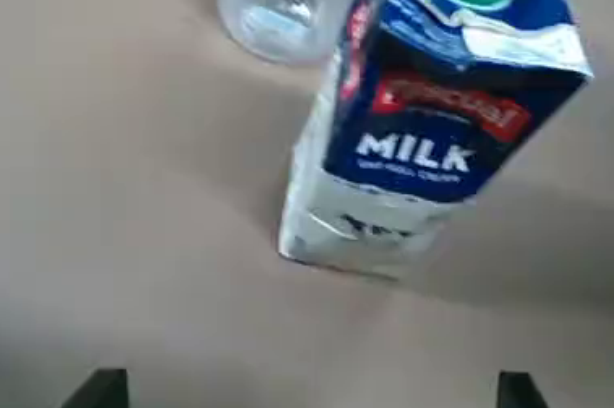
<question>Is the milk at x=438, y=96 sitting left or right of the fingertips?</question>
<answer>Right</answer>
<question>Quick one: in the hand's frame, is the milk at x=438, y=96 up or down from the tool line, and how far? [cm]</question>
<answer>7.0 centimeters up</answer>
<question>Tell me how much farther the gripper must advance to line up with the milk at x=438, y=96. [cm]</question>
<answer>Around 6.5 centimeters</answer>
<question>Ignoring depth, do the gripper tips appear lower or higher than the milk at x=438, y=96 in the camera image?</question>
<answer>Lower</answer>
